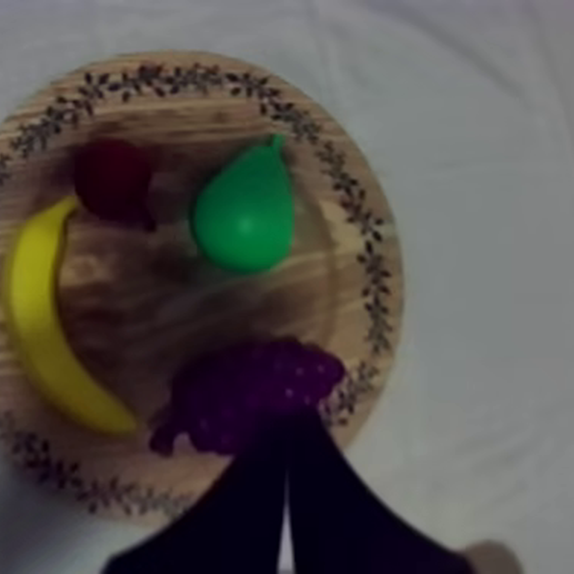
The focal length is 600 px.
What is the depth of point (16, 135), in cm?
32.9
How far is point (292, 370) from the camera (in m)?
0.35
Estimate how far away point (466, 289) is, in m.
0.45
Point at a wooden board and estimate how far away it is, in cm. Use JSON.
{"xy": [165, 298], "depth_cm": 36.8}
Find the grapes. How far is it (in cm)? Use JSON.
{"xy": [238, 396], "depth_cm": 33.4}
